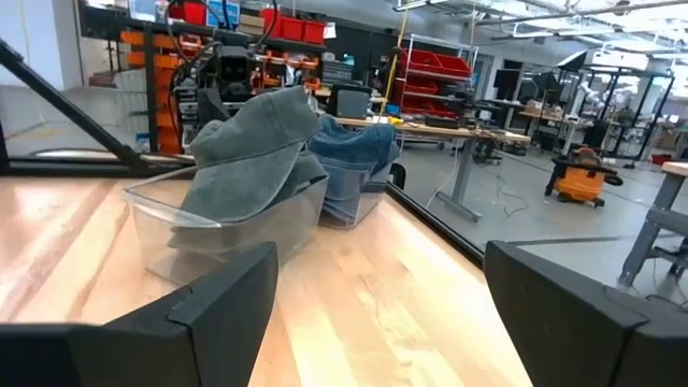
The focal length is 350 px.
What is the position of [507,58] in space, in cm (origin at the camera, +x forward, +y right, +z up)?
(540.0, 254.1, 214.2)

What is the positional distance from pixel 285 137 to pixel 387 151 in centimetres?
29.6

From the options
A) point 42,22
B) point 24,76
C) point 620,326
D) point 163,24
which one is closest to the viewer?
point 620,326

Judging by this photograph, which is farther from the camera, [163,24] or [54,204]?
[163,24]

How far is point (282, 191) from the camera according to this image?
1.321ft

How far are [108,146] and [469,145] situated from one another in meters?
2.831

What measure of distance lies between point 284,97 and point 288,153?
65 millimetres

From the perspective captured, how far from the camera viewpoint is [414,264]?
50.2 cm

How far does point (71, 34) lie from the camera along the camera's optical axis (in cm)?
466.2

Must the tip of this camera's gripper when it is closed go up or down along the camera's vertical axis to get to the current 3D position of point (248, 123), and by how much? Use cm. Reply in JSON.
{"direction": "up", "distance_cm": 9.9}

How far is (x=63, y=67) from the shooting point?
184.64 inches

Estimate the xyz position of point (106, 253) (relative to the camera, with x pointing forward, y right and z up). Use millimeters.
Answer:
(430, -297, -72)

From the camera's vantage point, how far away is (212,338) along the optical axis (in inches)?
2.60

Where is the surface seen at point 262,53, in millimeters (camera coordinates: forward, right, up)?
(2225, -530, 914)

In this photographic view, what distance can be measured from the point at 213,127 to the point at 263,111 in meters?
0.099

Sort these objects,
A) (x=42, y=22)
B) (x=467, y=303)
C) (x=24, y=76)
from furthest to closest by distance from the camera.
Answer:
1. (x=42, y=22)
2. (x=24, y=76)
3. (x=467, y=303)

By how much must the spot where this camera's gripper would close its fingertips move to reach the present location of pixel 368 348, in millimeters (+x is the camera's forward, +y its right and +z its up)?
(226, 11, -130)

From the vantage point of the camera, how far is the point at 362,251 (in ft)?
1.722

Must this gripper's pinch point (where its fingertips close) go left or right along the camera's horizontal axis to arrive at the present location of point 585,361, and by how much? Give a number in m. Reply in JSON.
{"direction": "right", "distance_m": 0.036}

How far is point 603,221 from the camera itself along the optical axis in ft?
11.147

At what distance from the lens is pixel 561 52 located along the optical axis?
531.3 centimetres

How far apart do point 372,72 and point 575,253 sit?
3.505 metres

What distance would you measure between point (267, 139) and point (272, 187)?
60 millimetres

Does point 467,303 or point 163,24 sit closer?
point 467,303

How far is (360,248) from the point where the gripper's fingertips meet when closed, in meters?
0.427

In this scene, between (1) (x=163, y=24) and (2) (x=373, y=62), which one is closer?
(1) (x=163, y=24)

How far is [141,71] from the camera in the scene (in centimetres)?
251.0
